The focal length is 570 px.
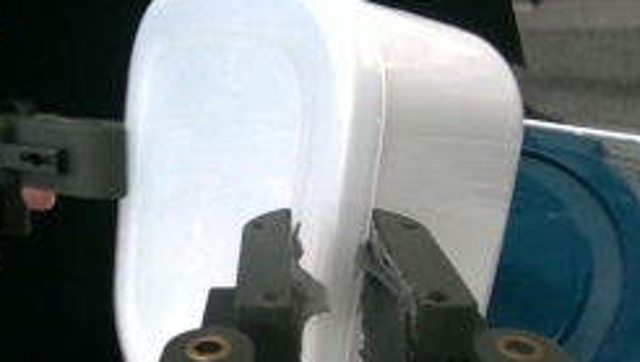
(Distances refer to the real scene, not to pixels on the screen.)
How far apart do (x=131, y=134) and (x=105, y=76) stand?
108.7 cm

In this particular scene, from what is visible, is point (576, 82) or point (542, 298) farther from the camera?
point (576, 82)

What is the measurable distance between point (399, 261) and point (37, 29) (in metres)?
1.181

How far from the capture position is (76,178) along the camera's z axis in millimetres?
178

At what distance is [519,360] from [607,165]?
16.3 cm

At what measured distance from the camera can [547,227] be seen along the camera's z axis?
0.661 ft

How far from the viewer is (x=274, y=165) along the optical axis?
0.142 meters

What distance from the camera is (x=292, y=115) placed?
13.1cm

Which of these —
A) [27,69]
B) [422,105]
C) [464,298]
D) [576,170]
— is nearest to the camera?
[464,298]

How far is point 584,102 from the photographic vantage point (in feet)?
5.142

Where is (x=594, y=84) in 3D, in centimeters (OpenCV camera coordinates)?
(73.3, -25.5, 158.8)

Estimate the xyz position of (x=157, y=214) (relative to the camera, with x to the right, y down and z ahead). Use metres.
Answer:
(-0.055, 0.011, 0.186)

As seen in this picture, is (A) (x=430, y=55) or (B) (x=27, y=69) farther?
(B) (x=27, y=69)

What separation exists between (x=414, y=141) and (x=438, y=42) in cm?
2.8

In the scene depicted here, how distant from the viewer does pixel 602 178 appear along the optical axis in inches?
8.08

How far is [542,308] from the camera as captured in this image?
0.183 meters

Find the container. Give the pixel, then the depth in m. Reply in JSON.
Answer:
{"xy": [253, 110], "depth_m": 0.150}

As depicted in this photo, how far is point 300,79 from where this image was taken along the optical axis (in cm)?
12.7
